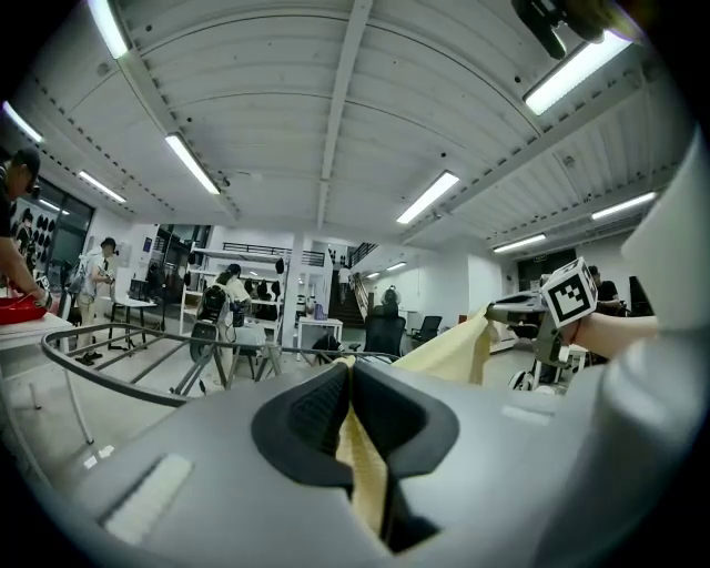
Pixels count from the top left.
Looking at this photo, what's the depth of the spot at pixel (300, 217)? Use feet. 11.6 feet
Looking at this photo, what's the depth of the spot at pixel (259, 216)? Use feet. 11.2 feet
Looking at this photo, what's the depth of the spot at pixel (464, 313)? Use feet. 10.9 feet
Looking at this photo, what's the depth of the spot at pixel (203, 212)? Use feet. 10.0 feet
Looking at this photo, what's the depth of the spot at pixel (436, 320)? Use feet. 11.3 feet
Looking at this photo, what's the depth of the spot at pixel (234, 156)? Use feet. 5.6 feet
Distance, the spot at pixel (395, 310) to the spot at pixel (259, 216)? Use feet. 11.5 feet
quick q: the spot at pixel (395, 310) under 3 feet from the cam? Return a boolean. false
